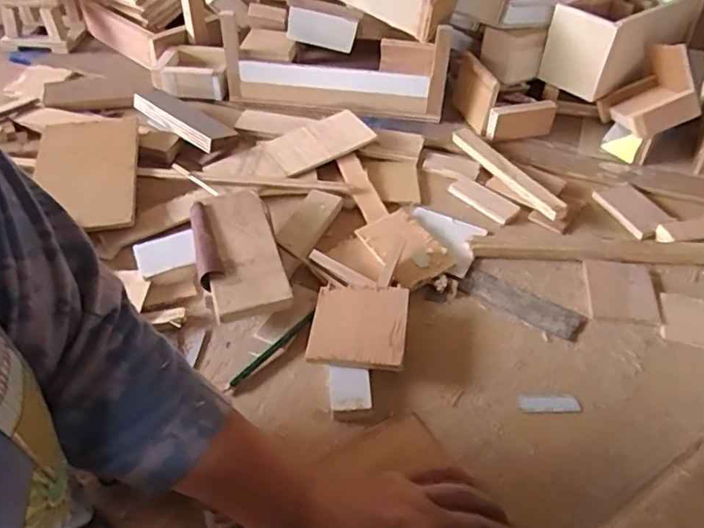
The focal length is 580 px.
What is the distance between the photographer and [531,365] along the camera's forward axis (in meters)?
0.51

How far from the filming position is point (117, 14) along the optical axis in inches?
35.13

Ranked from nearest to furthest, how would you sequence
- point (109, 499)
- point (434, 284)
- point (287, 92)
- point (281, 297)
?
point (109, 499) < point (281, 297) < point (434, 284) < point (287, 92)

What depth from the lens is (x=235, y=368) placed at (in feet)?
1.67

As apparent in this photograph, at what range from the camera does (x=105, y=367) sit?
0.34 m

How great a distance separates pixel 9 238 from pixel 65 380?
100 mm

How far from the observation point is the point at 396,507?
1.245 ft

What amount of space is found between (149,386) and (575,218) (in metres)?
0.49

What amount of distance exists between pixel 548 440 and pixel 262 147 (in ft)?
1.50

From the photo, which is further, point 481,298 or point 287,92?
point 287,92

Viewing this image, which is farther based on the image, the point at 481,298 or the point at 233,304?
the point at 481,298

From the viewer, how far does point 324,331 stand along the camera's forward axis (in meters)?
0.51

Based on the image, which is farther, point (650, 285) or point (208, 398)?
point (650, 285)

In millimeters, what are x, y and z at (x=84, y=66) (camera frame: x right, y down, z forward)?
(-419, -309, 888)

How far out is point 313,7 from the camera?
743mm

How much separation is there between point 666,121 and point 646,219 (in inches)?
4.83

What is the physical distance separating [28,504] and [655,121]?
2.307ft

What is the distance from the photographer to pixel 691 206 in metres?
0.68

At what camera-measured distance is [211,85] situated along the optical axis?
800 mm

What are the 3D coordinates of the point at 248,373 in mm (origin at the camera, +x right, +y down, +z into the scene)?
(-90, 95, 501)

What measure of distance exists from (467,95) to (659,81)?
0.741 feet

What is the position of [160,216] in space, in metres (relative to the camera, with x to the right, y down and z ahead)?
(-0.212, -0.052, 0.634)

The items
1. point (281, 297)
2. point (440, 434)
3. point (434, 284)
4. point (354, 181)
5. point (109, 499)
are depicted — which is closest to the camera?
point (109, 499)
